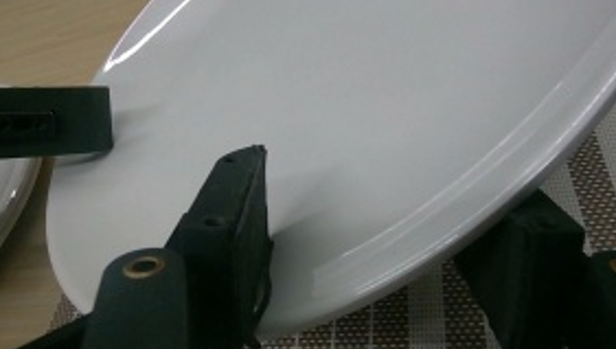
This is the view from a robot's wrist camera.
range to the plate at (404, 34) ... 12.7 cm
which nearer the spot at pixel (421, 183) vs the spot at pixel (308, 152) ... the spot at pixel (421, 183)
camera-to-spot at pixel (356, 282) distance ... 7.7 cm
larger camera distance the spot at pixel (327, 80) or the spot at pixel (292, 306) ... the spot at pixel (327, 80)
